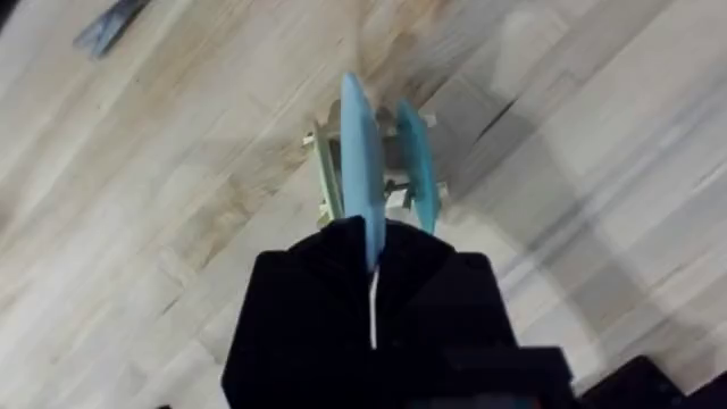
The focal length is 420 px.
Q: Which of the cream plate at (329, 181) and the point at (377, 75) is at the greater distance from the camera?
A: I'd go with the point at (377, 75).
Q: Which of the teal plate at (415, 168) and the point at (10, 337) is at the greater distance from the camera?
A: I'd go with the point at (10, 337).
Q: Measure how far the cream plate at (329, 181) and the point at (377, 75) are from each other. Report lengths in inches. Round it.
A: roughly 6in
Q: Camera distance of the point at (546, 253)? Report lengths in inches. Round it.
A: Around 16in.
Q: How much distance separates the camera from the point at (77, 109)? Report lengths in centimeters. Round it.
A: About 43cm.
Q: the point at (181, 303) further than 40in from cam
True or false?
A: False
